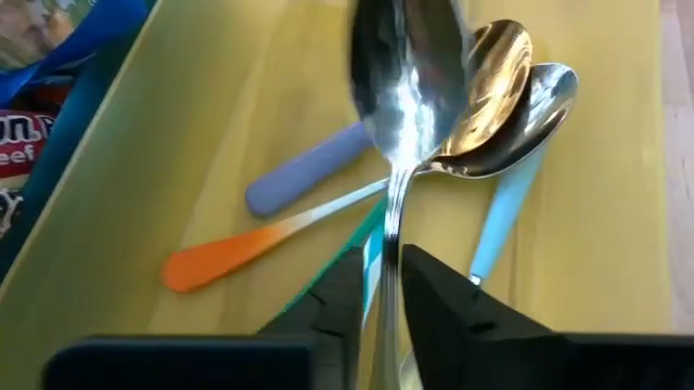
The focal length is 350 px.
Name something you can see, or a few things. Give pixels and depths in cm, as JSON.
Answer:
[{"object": "silver spoon", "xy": [403, 80], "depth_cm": 10.8}, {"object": "gold spoon", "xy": [490, 66], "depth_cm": 15.3}]

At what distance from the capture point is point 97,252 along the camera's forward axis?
13.1 cm

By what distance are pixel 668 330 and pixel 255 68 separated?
0.239m

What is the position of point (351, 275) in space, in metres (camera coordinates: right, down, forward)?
(0.000, 0.018, 0.083)

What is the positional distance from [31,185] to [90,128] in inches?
0.98

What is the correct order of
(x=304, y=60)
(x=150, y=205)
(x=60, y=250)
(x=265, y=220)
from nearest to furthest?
(x=60, y=250) → (x=150, y=205) → (x=265, y=220) → (x=304, y=60)

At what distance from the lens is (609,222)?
0.534ft

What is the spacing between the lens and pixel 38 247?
0.353ft

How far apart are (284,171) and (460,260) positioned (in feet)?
0.311

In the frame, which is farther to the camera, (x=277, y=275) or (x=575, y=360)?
(x=277, y=275)

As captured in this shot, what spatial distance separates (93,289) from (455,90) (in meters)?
0.148

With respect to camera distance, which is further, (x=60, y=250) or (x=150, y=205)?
(x=150, y=205)

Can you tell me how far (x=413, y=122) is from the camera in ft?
0.356

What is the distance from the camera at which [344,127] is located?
0.618 feet

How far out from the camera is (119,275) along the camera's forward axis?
14.4 centimetres

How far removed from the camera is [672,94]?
18.2 centimetres

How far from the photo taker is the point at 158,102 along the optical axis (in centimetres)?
14.6

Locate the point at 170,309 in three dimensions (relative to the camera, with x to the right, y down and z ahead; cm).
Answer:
(-8.4, 5.2, 16.3)
